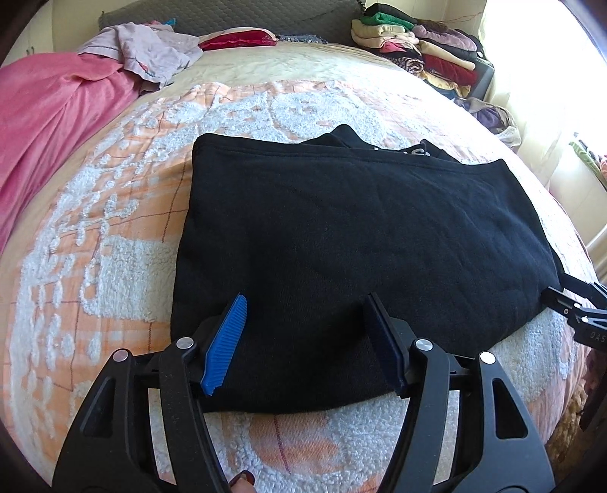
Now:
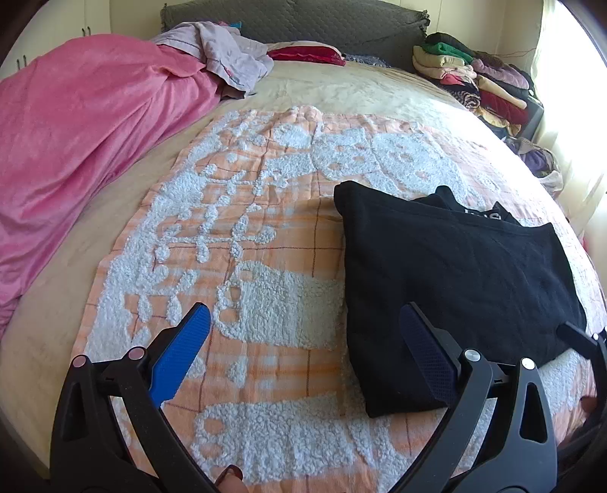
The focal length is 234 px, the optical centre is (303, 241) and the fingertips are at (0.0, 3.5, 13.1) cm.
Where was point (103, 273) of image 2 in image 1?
[18, 272]
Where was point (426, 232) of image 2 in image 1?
[298, 170]
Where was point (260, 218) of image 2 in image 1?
[127, 193]
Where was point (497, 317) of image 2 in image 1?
[416, 273]
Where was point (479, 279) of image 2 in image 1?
[382, 223]
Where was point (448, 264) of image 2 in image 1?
[326, 202]
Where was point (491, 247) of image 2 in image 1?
[409, 183]
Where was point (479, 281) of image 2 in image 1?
[382, 226]
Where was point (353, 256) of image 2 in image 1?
[190, 209]
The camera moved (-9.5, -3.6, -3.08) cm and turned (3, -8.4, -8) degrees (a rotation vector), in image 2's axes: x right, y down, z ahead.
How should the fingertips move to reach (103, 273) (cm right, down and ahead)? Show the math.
Match in image 1: (18, 272)
Lens distortion: too large to triangulate
Estimated depth ≈ 18.5 cm
Right of the camera ≈ -21.9 cm
Down from the camera ≈ 3.4 cm
From the fingertips = (right, down, depth) - fingertips = (-21.9, 3.4, 18.5) - (0.0, 3.5, 13.1) = (-21.9, -0.1, 5.4) cm
Between the fingers? no
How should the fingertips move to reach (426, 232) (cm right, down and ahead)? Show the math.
Match in image 1: (298, 170)
Lens distortion: too large to triangulate
Estimated depth ≈ 21.5 cm
Right of the camera ≈ 12.6 cm
Down from the camera ≈ -1.0 cm
From the fingertips = (right, down, depth) - fingertips = (12.6, -1.0, 21.5) - (0.0, 3.5, 13.1) = (12.6, -4.5, 8.4) cm
Between the fingers? no
